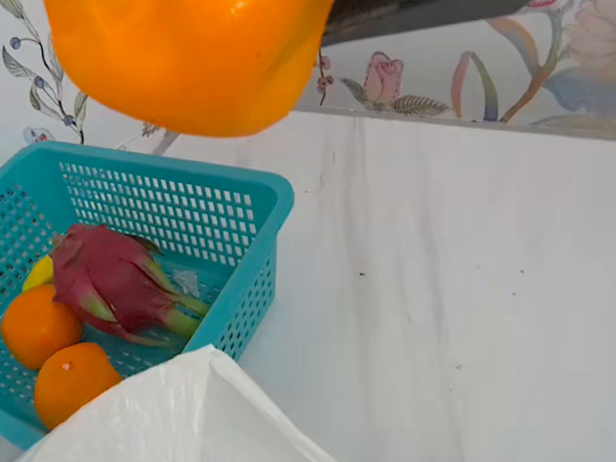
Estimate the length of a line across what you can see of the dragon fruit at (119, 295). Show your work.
True size ≈ 7.9 cm
Opposite edges: (97, 329), (151, 248)
Size in the image = √((151 - 97)² + (329 - 248)²) = 97 px
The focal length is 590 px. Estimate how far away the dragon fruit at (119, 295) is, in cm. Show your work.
Distance from the camera = focal length × true size / size in the image = 590 × 7.9 / 97 = 48.1 cm
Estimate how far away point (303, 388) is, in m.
0.464
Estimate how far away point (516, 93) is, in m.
0.640
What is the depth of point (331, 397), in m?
0.451
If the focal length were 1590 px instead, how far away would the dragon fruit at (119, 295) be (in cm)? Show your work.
Distance from the camera = focal length × true size / size in the image = 1590 × 7.9 / 97 = 129.5 cm
